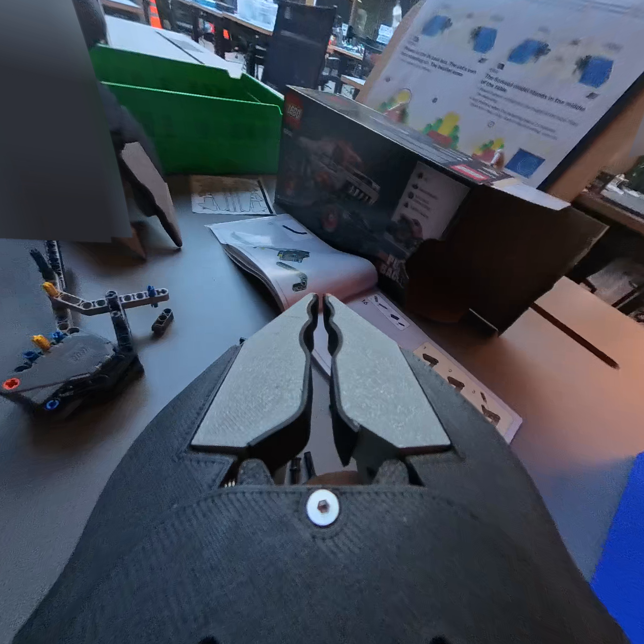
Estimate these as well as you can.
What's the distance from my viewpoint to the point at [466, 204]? 0.229 meters
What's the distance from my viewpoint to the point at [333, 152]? 0.306 meters
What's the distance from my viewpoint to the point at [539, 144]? 0.305 meters
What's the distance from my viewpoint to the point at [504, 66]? 0.323 meters
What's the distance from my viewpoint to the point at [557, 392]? 0.282 meters
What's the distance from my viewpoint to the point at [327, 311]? 0.122 meters
